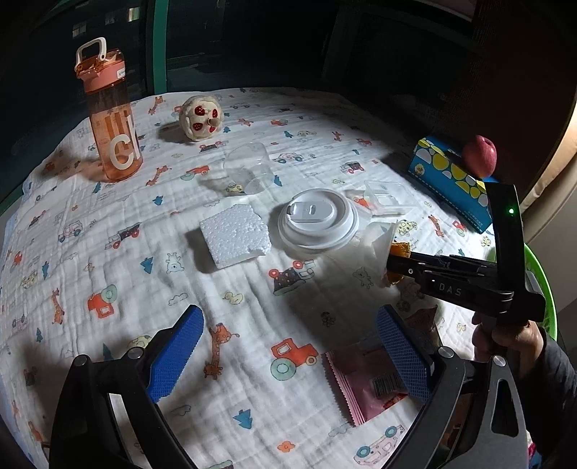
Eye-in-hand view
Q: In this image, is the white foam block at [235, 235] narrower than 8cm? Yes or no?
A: yes
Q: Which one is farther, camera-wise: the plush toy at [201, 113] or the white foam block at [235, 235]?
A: the plush toy
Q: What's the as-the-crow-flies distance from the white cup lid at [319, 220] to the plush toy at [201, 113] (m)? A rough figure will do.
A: around 0.28m
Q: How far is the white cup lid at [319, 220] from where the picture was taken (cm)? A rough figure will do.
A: around 24cm
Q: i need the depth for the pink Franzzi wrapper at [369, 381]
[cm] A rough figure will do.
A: around 16cm
